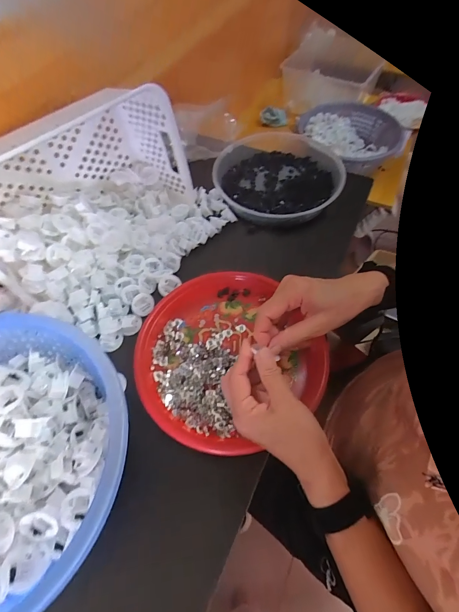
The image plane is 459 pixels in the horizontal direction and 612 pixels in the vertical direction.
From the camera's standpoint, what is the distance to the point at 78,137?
1.599 feet

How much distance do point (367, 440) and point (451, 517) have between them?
0.14 m

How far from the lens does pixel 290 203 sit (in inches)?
21.95

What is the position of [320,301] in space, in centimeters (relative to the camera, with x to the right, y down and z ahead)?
(9.3, -0.4, 32.7)

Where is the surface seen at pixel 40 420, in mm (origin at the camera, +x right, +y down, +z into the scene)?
(-182, 111, 308)

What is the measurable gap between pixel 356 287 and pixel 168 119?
353 mm

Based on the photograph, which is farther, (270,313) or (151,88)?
(151,88)

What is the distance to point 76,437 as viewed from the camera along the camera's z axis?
0.34 metres

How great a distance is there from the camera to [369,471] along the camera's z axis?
0.34m

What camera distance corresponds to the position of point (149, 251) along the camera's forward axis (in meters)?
0.51

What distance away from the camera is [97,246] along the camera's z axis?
0.48 m

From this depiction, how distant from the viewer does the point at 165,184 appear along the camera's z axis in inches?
22.77

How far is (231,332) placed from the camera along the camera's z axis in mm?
448

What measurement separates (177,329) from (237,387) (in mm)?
164

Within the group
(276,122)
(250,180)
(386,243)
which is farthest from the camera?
(386,243)

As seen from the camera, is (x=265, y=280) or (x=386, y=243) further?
(x=386, y=243)

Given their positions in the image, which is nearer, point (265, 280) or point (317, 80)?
point (265, 280)

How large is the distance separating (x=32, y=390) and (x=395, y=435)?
0.39 m

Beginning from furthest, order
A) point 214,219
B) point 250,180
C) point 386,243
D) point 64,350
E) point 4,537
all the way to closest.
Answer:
point 386,243
point 250,180
point 214,219
point 64,350
point 4,537

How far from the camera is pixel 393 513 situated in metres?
0.27

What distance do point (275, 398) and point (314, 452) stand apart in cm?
5.6

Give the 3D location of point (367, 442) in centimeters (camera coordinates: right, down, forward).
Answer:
(15.8, 15.5, 36.5)

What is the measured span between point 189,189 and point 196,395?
1.166 ft
